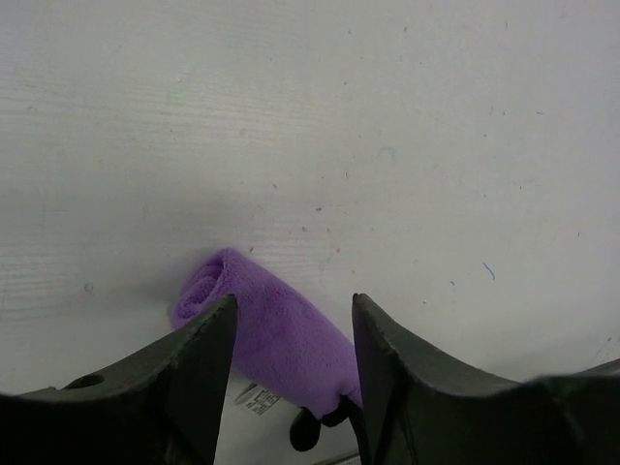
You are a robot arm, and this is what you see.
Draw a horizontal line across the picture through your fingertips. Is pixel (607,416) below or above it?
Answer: Pixel (607,416) appears below the fingertips in the picture.
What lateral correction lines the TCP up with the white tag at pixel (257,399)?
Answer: For the white tag at pixel (257,399): 0.030 m left.
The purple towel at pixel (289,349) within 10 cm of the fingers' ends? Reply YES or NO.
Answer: YES
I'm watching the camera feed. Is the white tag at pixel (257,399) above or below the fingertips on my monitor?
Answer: In the image, the white tag at pixel (257,399) is below the fingertips.
